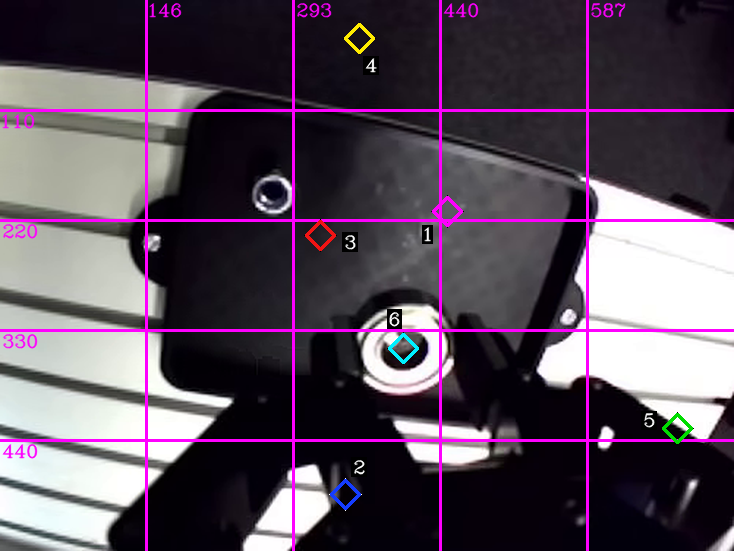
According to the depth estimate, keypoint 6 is 18.4 cm from the camera.
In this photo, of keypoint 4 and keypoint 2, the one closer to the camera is keypoint 2.
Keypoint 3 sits 26.4 cm from the camera.
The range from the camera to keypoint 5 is 11.6 cm.
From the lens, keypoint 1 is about 26.9 cm away.
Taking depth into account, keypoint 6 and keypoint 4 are 107.7 cm apart.
